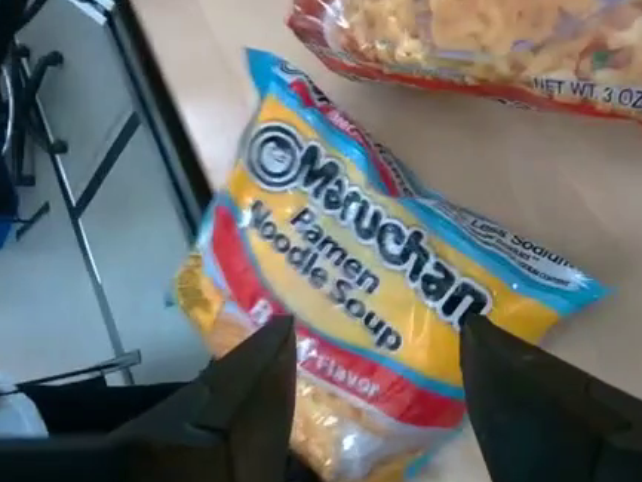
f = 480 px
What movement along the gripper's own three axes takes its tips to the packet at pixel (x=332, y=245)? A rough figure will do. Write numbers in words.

Left fourteen millimetres, up six millimetres and forward fifty-one millimetres

